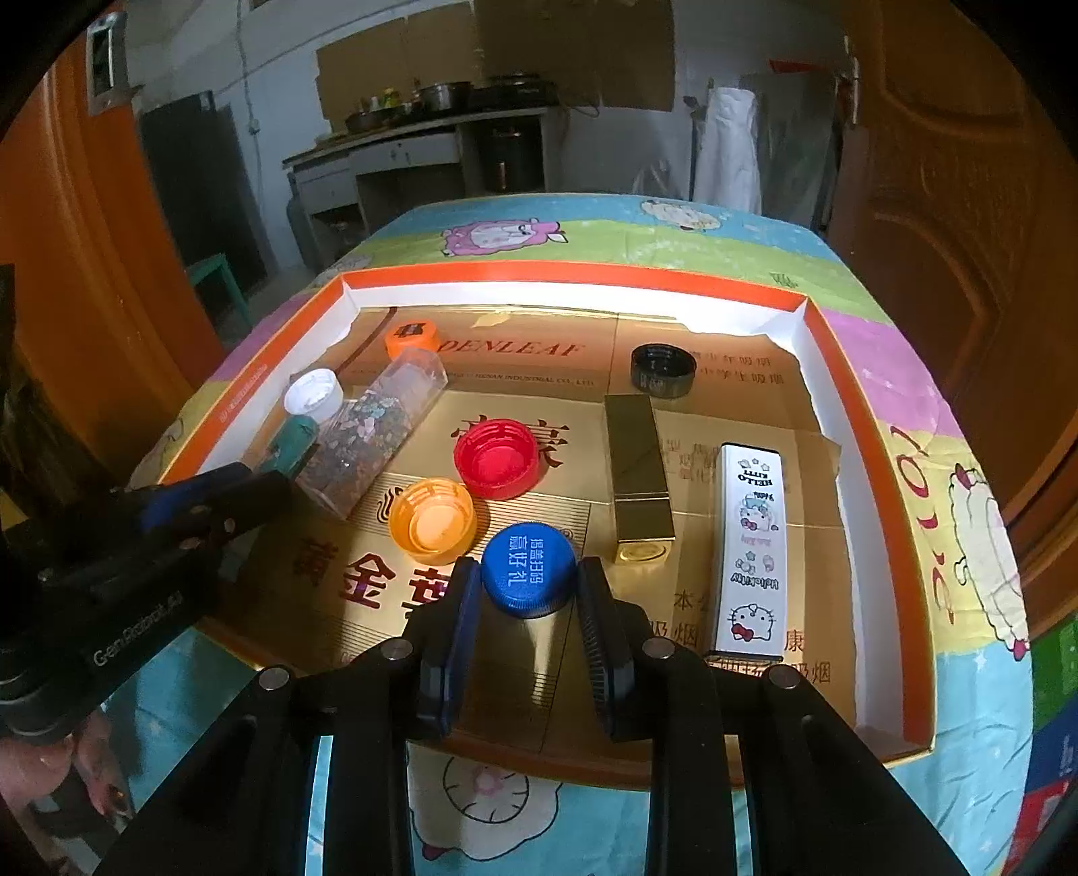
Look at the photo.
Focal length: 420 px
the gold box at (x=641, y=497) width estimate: 1.8 centimeters.
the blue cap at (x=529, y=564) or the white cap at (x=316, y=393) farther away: The white cap.
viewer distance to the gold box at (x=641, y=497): 12.7 centimeters.
